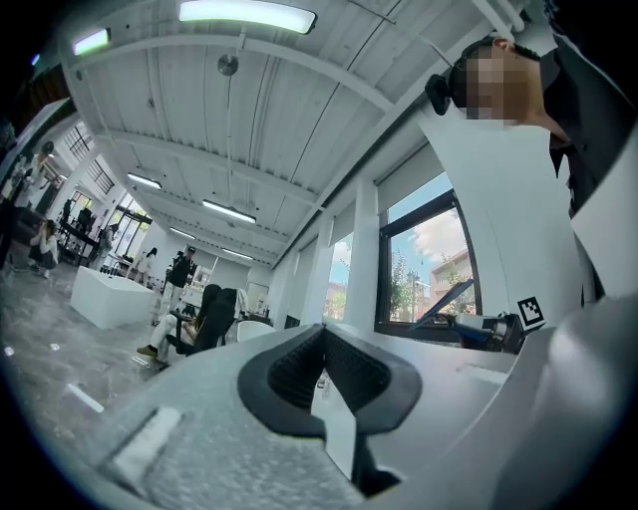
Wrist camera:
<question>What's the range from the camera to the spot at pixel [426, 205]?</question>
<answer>0.96m</answer>
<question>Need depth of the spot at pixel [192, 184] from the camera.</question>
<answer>2.39m</answer>
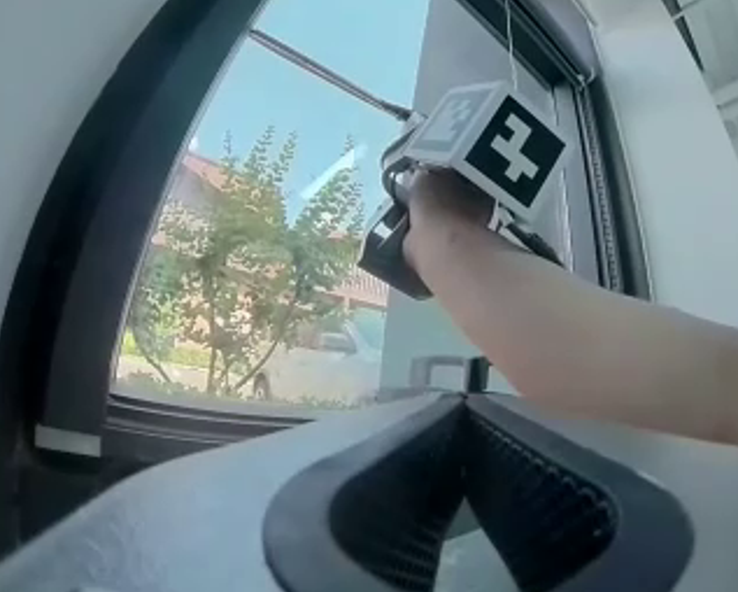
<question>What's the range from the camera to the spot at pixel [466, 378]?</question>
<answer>0.37m</answer>
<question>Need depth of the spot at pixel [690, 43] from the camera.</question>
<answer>0.96m</answer>
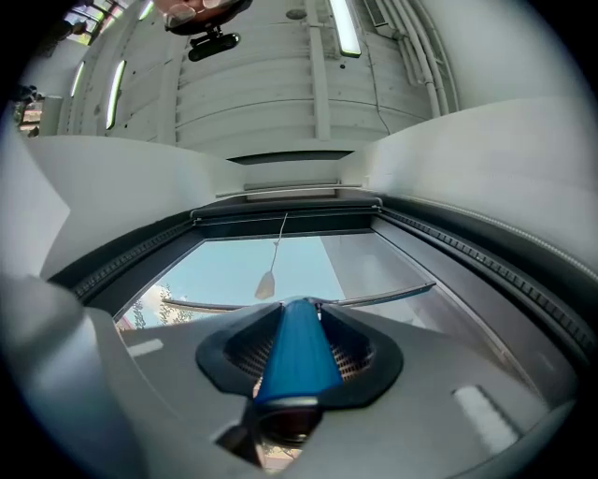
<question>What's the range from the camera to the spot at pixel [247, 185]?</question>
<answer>1.06m</answer>
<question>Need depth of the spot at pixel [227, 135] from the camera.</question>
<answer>1.18m</answer>
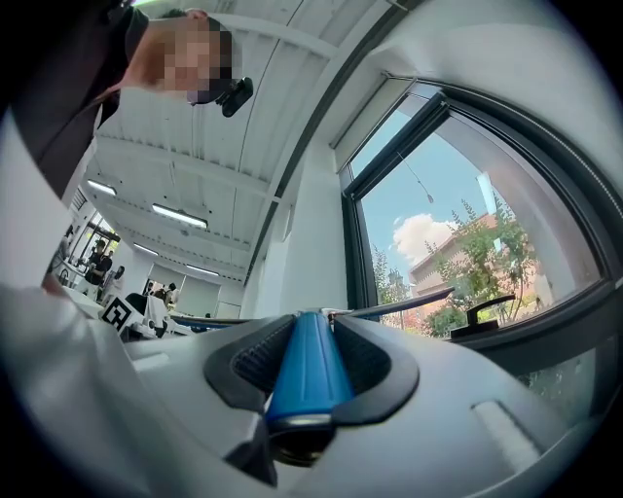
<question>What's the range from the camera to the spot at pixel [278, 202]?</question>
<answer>1.96m</answer>
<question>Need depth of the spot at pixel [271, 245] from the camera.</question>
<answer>1.48m</answer>
